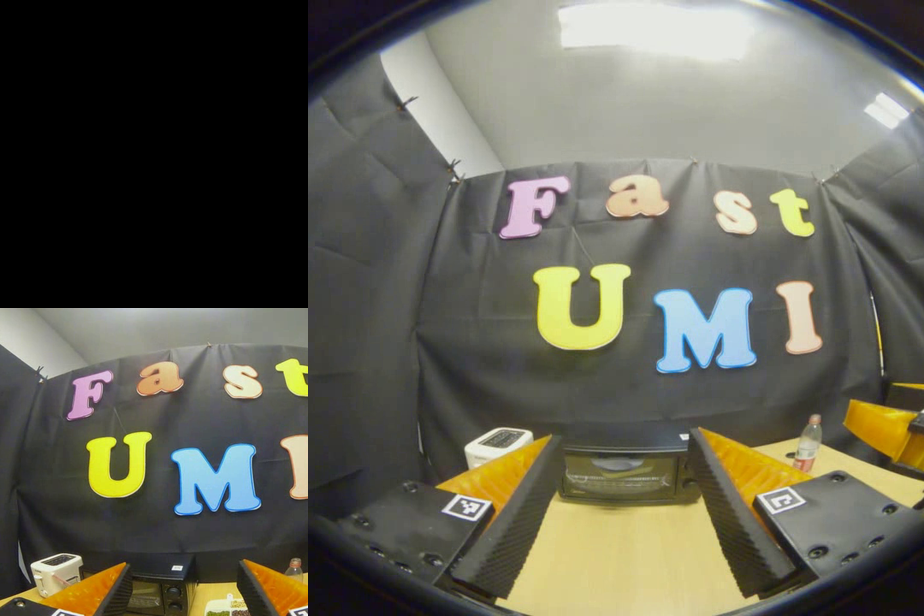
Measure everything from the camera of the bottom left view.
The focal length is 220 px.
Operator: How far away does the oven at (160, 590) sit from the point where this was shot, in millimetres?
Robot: 466 mm
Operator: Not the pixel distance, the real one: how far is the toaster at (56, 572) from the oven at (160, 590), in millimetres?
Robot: 374 mm
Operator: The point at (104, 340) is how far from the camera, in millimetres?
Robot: 2307 mm
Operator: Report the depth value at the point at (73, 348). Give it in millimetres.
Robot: 2444 mm
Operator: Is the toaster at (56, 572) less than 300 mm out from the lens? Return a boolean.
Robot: false
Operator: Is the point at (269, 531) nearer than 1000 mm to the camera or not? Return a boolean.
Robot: true
